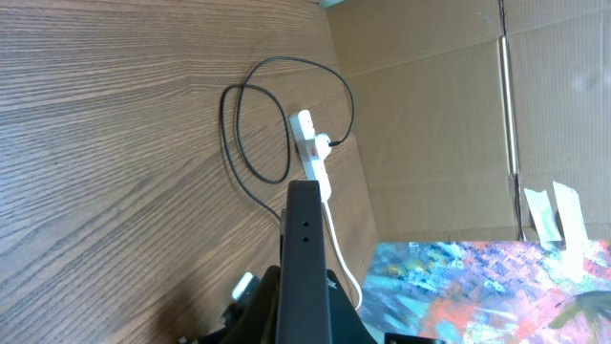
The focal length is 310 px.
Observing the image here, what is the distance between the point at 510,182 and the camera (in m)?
0.891

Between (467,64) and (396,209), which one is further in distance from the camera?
(396,209)

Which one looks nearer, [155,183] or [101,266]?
[101,266]

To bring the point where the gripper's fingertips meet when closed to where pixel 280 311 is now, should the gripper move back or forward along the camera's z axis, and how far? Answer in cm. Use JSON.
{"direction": "back", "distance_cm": 2.2}

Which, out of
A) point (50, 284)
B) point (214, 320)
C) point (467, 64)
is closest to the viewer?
point (50, 284)

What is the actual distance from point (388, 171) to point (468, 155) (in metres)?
0.245

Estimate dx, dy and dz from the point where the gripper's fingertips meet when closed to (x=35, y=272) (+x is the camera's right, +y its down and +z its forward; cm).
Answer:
(-21.9, 4.8, 15.4)

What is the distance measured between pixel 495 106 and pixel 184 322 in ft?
2.925

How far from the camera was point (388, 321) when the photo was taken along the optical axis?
124.6 centimetres

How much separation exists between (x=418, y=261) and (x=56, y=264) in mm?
1068

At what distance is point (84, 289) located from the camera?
10.95 inches

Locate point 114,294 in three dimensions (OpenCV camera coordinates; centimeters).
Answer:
(-18.8, 11.9, 30.0)

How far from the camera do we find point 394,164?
1.022m

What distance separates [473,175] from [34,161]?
990mm

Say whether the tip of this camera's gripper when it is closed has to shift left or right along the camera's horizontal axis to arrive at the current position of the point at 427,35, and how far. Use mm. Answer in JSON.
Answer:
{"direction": "right", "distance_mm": 335}

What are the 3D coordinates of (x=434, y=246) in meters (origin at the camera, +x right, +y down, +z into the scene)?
(0.439, 0.252, 1.058)

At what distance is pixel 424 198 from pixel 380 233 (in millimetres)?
212

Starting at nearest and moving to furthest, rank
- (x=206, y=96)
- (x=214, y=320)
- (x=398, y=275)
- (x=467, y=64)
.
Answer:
1. (x=214, y=320)
2. (x=206, y=96)
3. (x=467, y=64)
4. (x=398, y=275)

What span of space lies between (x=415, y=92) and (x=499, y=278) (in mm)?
663

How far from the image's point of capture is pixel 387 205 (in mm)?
1082

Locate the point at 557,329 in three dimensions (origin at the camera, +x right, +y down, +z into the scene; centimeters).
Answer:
(79.9, 49.9, 98.0)

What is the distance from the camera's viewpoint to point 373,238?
1083 millimetres

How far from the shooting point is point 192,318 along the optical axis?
377 millimetres

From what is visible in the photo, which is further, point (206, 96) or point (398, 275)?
point (398, 275)

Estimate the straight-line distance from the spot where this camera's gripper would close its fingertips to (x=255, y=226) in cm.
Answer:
42.4

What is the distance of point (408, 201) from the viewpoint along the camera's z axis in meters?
1.043

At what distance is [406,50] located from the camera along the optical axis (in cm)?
88.8
